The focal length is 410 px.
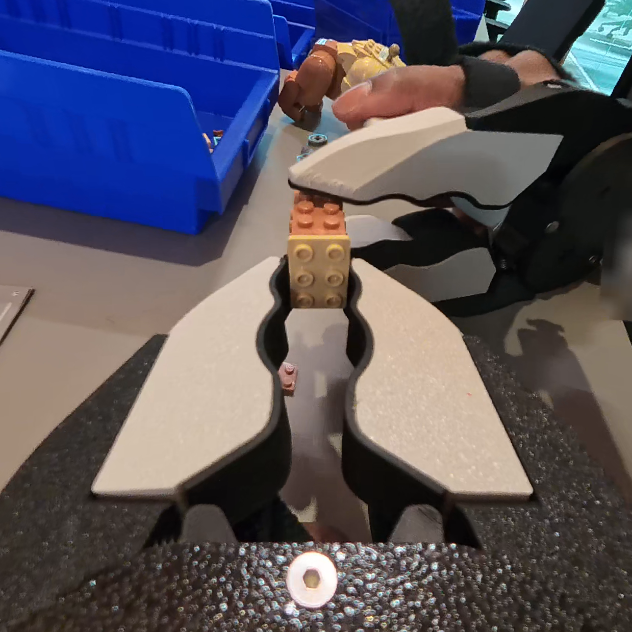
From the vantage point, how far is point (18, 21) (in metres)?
0.36

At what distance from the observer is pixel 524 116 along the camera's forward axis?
12.7 cm

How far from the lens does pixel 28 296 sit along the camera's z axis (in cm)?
23.0

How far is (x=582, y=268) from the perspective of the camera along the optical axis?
0.617 feet

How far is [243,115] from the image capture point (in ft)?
1.00

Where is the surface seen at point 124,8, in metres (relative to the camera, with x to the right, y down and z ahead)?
(-0.166, -0.270, 0.349)

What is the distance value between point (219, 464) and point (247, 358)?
0.03 m

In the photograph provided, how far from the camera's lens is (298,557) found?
5.2 cm

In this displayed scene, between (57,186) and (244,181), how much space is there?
13.3 centimetres

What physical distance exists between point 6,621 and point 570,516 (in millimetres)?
74

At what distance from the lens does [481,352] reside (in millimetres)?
89

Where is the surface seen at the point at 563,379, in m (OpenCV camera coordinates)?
(0.149, 0.037, 0.247)

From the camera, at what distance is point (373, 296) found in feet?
0.35

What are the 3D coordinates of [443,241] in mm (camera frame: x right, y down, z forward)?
(53, -31, 167)

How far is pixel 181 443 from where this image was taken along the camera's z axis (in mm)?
70
